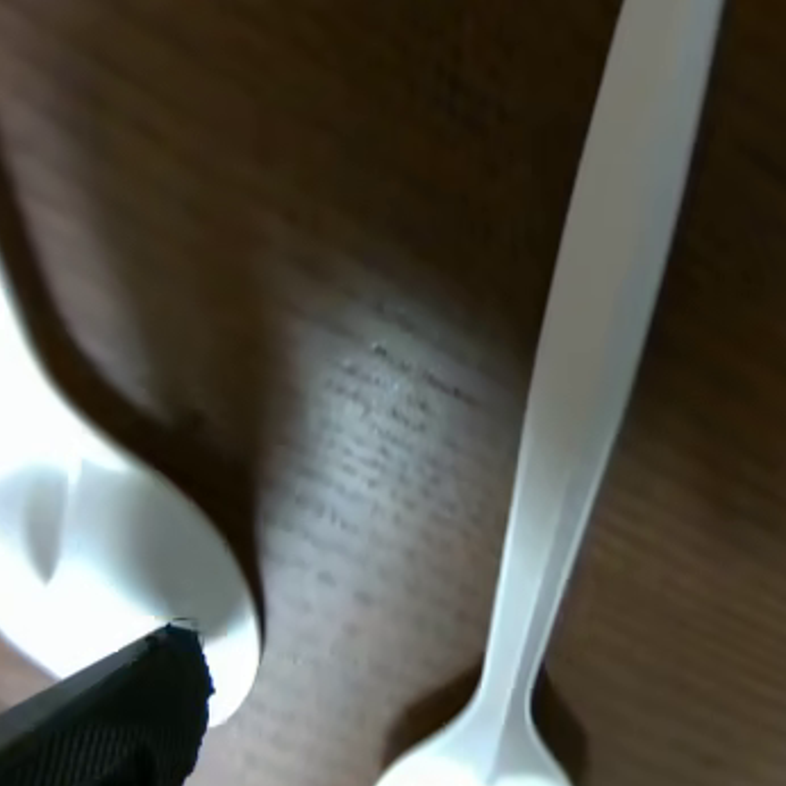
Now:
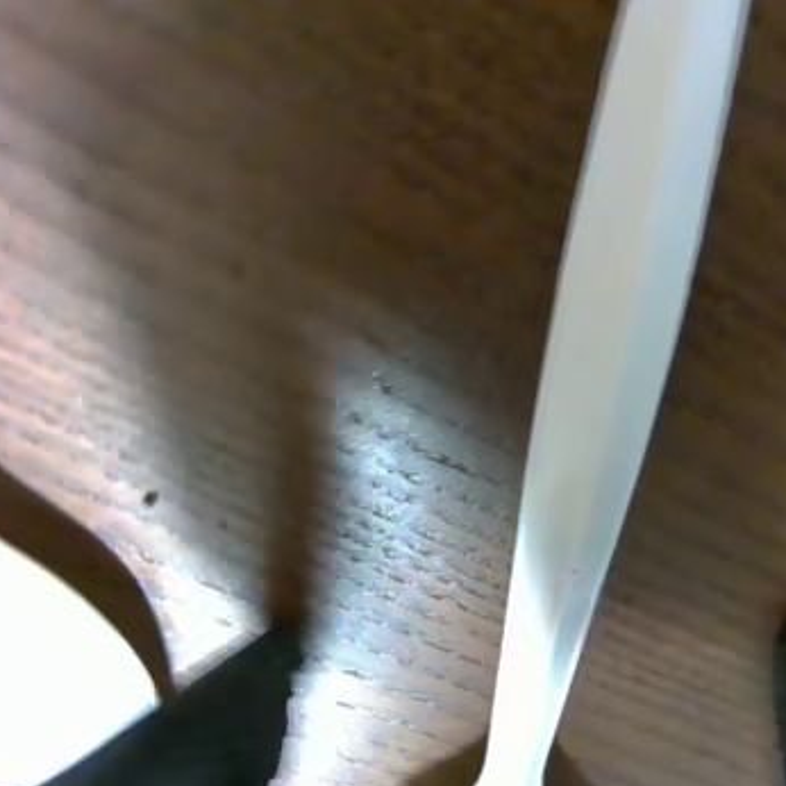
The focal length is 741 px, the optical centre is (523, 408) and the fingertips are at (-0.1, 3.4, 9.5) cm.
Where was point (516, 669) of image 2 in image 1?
[510, 595]
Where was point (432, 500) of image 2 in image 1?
[443, 431]
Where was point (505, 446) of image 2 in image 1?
[511, 386]
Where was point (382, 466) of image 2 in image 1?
[401, 396]
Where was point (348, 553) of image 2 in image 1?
[367, 478]
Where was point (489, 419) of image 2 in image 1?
[497, 358]
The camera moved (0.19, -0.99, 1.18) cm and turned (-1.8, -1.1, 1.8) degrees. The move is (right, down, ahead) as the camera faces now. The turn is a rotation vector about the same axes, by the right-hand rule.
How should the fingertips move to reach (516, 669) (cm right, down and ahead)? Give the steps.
Match in image 1: (510, 595)
Lens distortion: small
Without the rotation = (510, 595) rotated by (1.8, 1.1, -1.8) degrees = (530, 571)
Parallax in y = 571 - 669 = -98 px
Pixels from centre = 571 - 408 = 163 px
Depth = (focal length * move down - pixels from centre * move ahead) / parallax = (741 * (-0.99) - 163 * 1.18) / (-98) = (-733.59 - 192.34) / (-98) = -925.93 / (-98) = 9.4 cm
Right of the camera = (x - centre x) * depth / focal length = (516 - 523) * 9.4 / 741 = -0.1 cm
Down from the camera = (y - centre y) * depth / focal length = (669 - 408) * 9.4 / 741 = 3.3 cm
From the fingertips = (right, down, depth) - fingertips = (-0.1, 3.3, 9.4) - (-0.1, 3.4, 9.5) = (0.0, -0.1, -0.1) cm
Is that point where the fingertips would close? yes
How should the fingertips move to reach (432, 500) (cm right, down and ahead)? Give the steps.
Match in image 1: (443, 431)
Lens distortion: small
Without the rotation = (443, 431) rotated by (1.8, 1.1, -1.8) degrees = (458, 410)
Parallax in y = 410 - 500 = -90 px
Pixels from centre = 410 - 408 = 2 px
Depth = (focal length * move down - pixels from centre * move ahead) / parallax = (741 * (-0.99) - 2 * 1.18) / (-90) = (-733.59 - 2.36) / (-90) = -735.95 / (-90) = 8.2 cm
Right of the camera = (x - centre x) * depth / focal length = (432 - 523) * 8.2 / 741 = -1.0 cm
Down from the camera = (y - centre y) * depth / focal length = (500 - 408) * 8.2 / 741 = 1.0 cm
From the fingertips = (right, down, depth) - fingertips = (-1.0, 1.0, 8.2) - (-0.1, 3.4, 9.5) = (-0.9, -2.4, -1.3) cm
Is that point where the fingertips would close? no
